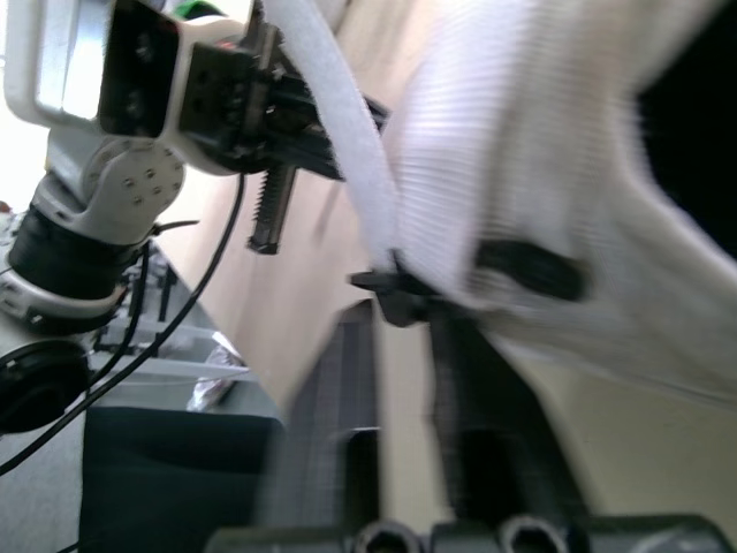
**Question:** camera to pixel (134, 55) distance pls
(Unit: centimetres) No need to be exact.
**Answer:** 14

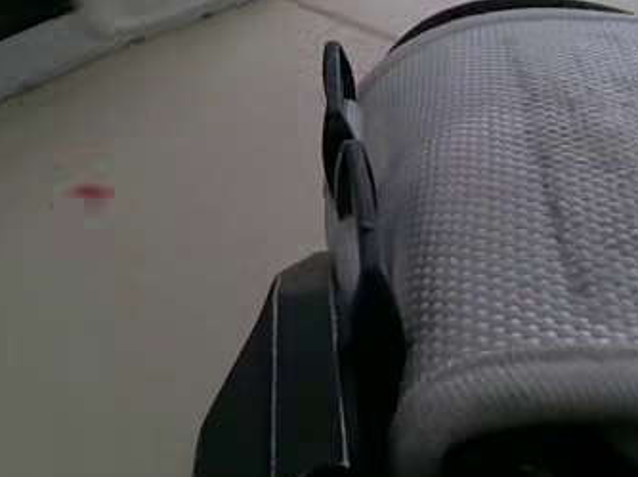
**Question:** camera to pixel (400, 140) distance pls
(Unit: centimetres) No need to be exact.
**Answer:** 9

